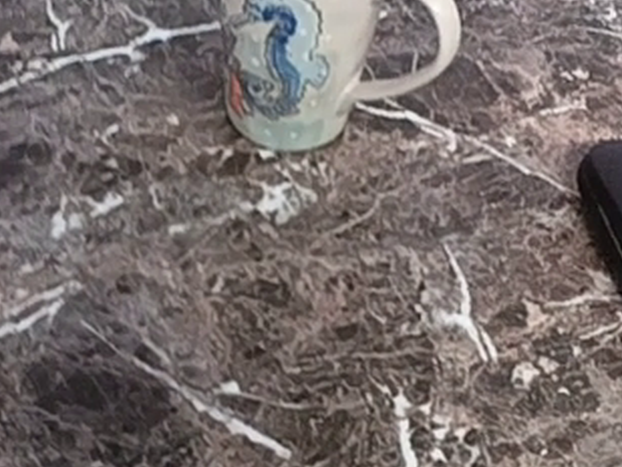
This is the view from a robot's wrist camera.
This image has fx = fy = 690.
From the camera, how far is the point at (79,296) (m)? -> 0.327 m or so.
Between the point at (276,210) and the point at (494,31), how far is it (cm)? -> Around 24.6 cm.
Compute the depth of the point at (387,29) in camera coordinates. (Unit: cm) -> It's 48.4 cm away.
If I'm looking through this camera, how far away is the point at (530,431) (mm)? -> Roughly 313 mm from the viewpoint.
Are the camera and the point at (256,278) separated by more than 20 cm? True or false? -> True
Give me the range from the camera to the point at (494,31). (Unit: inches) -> 19.7 in, roughly.
